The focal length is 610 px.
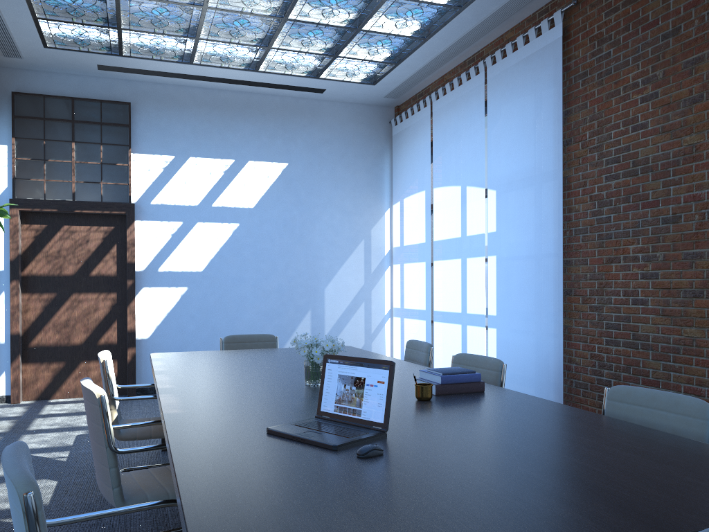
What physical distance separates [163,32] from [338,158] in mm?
3042

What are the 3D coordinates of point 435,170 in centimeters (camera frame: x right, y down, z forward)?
(100, -150, 763)

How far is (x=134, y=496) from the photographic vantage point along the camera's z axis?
2863 mm

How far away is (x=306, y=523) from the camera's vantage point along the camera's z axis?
1465mm

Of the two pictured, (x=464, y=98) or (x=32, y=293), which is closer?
(x=464, y=98)

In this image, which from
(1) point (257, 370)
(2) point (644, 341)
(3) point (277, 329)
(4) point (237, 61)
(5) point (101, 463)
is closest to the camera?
(5) point (101, 463)

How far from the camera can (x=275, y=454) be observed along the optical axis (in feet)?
6.80

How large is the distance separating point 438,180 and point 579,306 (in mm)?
2866

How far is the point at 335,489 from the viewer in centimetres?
171

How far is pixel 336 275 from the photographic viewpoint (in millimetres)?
8712

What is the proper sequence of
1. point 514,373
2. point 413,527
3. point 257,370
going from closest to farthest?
point 413,527 → point 257,370 → point 514,373

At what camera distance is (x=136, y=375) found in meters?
7.83

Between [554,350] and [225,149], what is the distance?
5.04m

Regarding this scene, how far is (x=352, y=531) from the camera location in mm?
1415

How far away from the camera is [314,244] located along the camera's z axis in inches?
339

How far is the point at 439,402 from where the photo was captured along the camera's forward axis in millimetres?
2989

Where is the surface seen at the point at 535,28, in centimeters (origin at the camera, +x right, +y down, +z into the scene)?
(168, -243, 569)

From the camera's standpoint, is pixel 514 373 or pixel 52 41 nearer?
pixel 514 373

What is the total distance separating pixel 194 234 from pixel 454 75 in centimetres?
384

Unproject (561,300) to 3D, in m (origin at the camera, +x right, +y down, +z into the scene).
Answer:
(1.82, 0.09, 5.37)

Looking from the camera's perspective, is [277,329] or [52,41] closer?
[52,41]

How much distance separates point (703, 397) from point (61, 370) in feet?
22.6

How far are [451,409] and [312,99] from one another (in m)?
6.68
